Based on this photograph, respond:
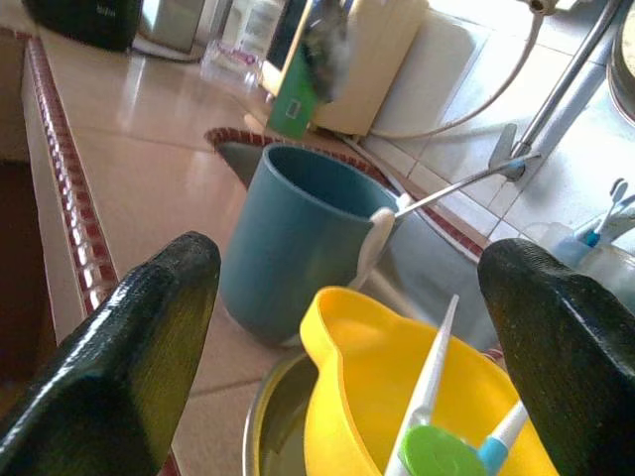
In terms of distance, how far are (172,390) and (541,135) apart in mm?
632

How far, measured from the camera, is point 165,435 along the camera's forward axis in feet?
0.23

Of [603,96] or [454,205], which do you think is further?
[454,205]

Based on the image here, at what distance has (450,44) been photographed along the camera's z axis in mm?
684

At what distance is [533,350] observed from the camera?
0.08 m

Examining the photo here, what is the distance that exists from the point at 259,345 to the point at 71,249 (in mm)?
131

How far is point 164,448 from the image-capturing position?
6.9cm

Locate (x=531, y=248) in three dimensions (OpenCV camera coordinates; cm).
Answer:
(4.8, 0.3, 9.1)

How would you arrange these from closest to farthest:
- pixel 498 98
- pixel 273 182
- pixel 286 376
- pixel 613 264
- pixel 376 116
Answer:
pixel 286 376 → pixel 273 182 → pixel 613 264 → pixel 498 98 → pixel 376 116

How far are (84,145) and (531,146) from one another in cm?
55.1

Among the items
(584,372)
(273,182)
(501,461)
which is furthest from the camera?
(273,182)

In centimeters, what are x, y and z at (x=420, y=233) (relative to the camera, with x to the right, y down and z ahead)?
(15.2, 0.0, 60.3)

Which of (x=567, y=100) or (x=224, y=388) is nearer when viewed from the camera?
(x=224, y=388)

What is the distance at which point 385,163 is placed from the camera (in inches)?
29.91

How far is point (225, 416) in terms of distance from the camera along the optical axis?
0.590ft

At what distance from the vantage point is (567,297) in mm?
70

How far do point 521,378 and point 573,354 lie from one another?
0.067 ft

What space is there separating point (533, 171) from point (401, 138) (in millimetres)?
244

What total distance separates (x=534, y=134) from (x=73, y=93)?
577mm

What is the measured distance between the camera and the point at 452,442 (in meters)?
0.12

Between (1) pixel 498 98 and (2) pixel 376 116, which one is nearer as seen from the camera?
(1) pixel 498 98

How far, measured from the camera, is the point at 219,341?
217 mm

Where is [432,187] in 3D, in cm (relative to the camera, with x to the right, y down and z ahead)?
(19.7, -7.9, 69.8)
